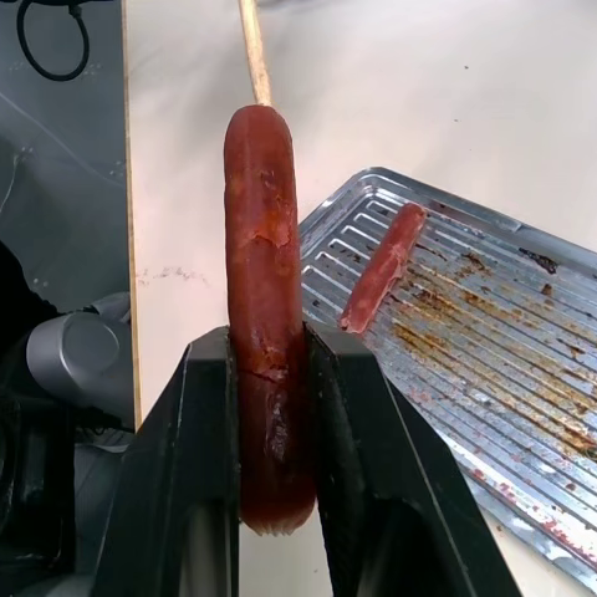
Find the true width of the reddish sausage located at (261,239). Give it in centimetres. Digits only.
1.3
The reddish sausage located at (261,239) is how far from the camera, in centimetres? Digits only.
9.3
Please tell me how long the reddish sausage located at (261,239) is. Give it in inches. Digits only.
3.3
